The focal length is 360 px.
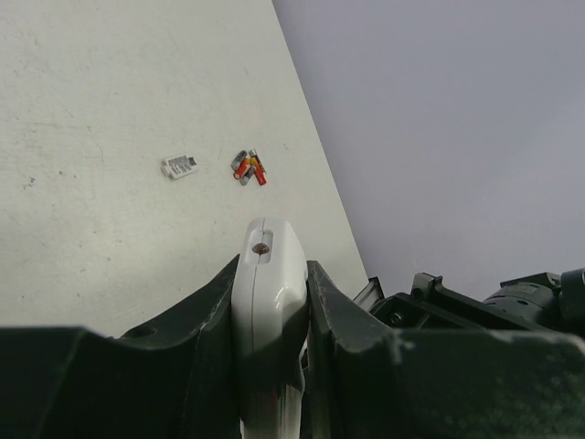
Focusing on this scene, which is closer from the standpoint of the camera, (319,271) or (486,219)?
(319,271)

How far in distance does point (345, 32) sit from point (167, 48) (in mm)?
483

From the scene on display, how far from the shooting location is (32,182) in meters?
0.27

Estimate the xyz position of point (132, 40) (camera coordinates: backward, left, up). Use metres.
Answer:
(-0.404, 0.180, 0.207)

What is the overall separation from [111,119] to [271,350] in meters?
0.33

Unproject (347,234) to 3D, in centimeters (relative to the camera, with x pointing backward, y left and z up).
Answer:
(-78.8, -12.5, -2.4)

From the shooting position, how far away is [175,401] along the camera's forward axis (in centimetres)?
5.7

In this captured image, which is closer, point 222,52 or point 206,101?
point 206,101

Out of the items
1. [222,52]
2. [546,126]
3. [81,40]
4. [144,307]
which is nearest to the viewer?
[144,307]

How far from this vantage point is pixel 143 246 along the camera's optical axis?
337mm

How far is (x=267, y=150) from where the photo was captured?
59.6 cm

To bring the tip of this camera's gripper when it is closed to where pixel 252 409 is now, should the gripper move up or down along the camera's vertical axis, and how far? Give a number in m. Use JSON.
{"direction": "down", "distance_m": 0.036}

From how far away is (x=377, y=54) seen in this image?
0.77 m

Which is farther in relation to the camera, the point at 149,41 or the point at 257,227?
the point at 149,41

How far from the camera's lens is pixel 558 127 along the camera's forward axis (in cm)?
63.6

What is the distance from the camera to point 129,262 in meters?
0.32

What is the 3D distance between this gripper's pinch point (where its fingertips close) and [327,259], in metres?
0.52

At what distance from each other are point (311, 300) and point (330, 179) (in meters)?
0.72

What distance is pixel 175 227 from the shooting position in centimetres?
37.7

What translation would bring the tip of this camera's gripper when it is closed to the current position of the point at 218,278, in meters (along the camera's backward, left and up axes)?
(0.033, 0.018, -0.001)

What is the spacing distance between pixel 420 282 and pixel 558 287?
0.432ft

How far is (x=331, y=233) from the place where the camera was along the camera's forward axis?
0.72 meters

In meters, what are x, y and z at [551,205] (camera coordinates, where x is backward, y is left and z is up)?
(-0.657, -0.483, 0.034)

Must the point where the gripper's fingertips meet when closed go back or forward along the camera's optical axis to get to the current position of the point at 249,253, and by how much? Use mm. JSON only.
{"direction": "back", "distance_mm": 43}

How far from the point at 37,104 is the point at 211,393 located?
315 mm

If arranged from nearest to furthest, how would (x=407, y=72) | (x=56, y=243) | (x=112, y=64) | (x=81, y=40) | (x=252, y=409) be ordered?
(x=252, y=409) < (x=56, y=243) < (x=81, y=40) < (x=112, y=64) < (x=407, y=72)

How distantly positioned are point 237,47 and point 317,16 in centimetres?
30.8
